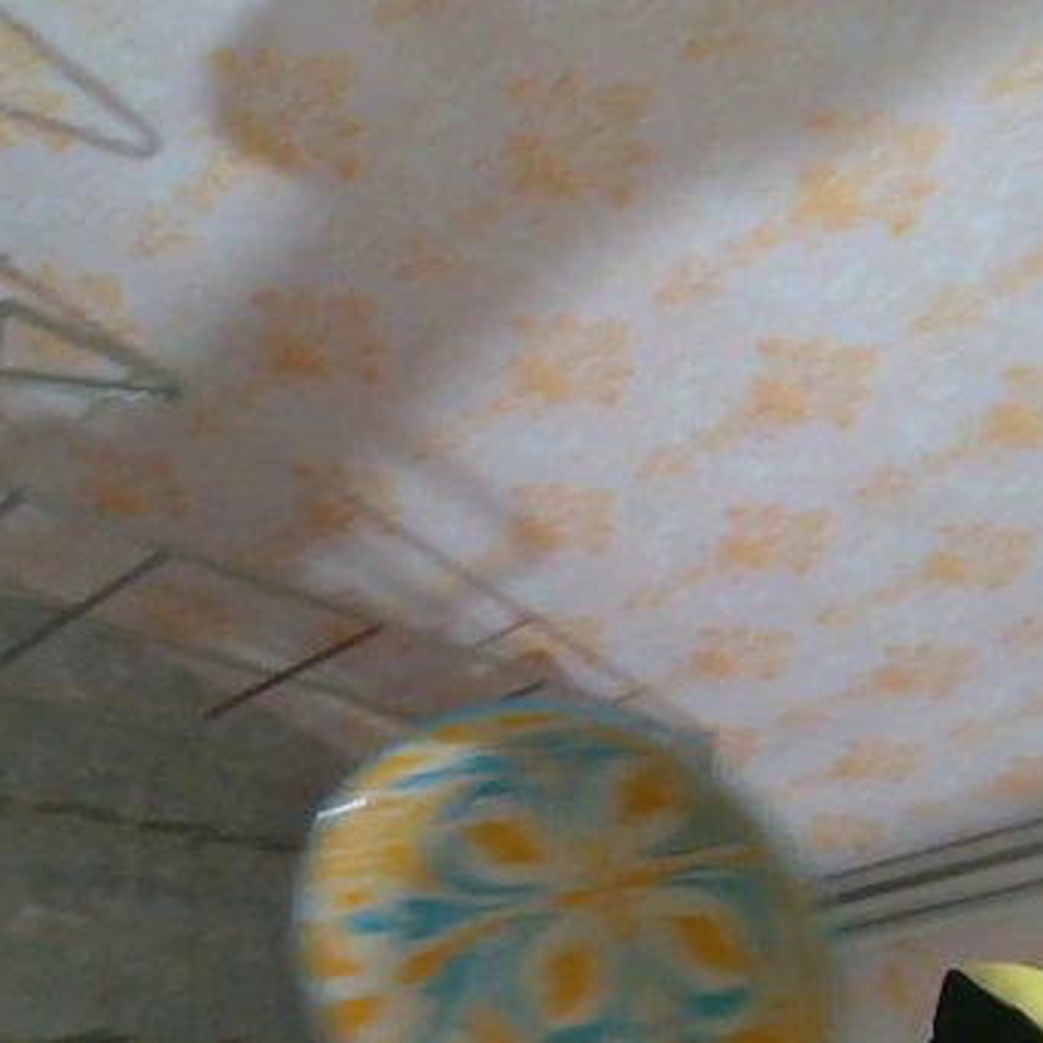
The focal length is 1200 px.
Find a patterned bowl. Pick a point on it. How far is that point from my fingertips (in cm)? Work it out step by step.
Where the fingertips would meet: pixel (427, 1032), depth: about 9.4 cm
Patterned bowl: pixel (544, 913), depth: about 30.2 cm
Ahead = object depth - fingertip depth = 30.2 - 9.4 = 20.8 cm
Right of the fingertips: about 3.2 cm
Down from the fingertips: about 4.7 cm
Distance = sqrt(ahead^2 + right^2 + down^2) = sqrt(20.8^2 + 3.2^2 + 4.7^2) = 21.6 cm
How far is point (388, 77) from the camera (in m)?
0.369
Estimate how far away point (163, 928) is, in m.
0.566
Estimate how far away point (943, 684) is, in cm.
62.5
